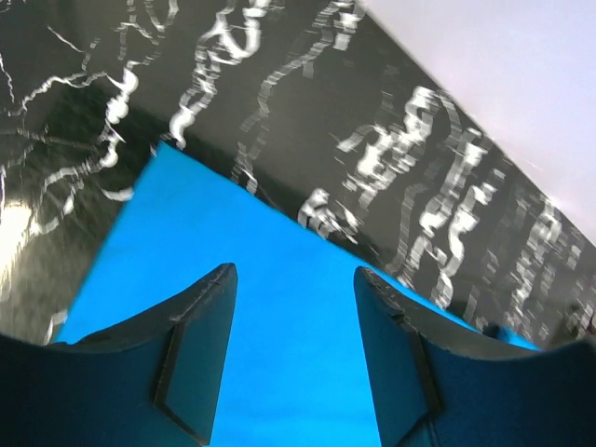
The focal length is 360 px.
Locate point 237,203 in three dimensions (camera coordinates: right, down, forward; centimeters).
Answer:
(-4.0, -1.5, 23.4)

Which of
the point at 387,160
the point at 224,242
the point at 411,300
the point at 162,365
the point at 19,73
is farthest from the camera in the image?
the point at 387,160

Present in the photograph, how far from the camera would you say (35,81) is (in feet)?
0.577

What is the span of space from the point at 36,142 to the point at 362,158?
8.00 inches

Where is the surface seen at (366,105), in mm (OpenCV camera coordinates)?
(50, -90, 269)

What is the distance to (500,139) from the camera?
1.123 ft

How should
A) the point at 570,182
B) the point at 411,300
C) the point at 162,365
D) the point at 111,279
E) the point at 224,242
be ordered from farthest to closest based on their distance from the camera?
the point at 570,182, the point at 224,242, the point at 111,279, the point at 411,300, the point at 162,365

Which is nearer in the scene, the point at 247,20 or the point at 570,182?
the point at 247,20

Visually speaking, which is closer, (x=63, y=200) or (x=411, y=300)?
(x=411, y=300)

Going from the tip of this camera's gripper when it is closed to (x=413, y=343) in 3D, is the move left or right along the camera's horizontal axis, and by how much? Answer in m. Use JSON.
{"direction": "right", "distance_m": 0.026}

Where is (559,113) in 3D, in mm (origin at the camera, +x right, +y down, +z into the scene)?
(193, -85, 267)

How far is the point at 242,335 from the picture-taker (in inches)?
9.87

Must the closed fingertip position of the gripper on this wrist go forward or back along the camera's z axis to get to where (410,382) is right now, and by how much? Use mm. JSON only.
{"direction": "back", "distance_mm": 71}

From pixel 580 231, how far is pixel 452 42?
1.116ft

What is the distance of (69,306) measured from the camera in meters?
0.199

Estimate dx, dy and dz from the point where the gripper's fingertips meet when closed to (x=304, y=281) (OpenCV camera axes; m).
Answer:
(0.005, 0.021, 0.118)

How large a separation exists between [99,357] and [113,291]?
17.8 centimetres

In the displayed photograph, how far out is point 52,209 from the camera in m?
0.188

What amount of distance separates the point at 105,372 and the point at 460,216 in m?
0.339

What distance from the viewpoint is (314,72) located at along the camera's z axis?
0.802ft

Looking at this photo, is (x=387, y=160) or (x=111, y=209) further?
(x=387, y=160)

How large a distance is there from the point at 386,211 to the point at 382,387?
8.09 inches

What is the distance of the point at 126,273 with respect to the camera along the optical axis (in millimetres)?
209

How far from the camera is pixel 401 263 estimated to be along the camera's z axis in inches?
12.28

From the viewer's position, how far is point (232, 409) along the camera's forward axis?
256mm

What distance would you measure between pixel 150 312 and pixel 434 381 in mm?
69

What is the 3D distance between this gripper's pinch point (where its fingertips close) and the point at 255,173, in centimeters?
10.6
